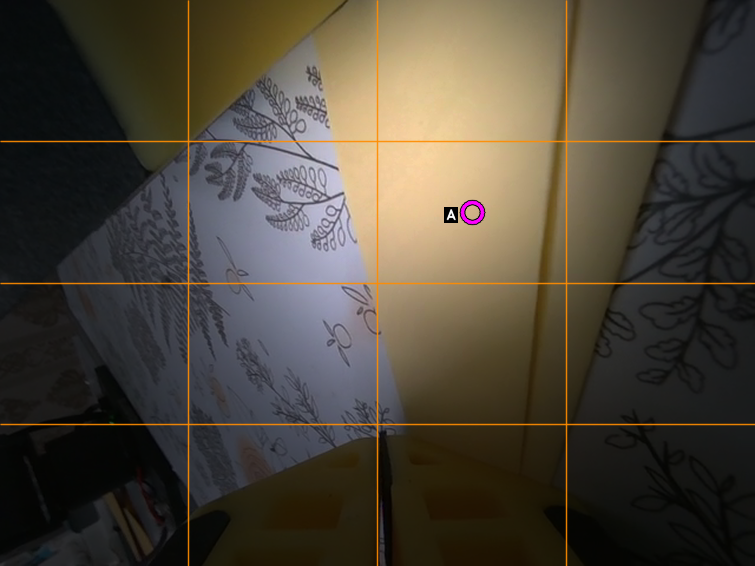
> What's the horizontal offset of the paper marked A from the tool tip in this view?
Right by 1.1 centimeters.
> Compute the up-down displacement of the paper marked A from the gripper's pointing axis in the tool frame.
Up by 5.4 centimeters.
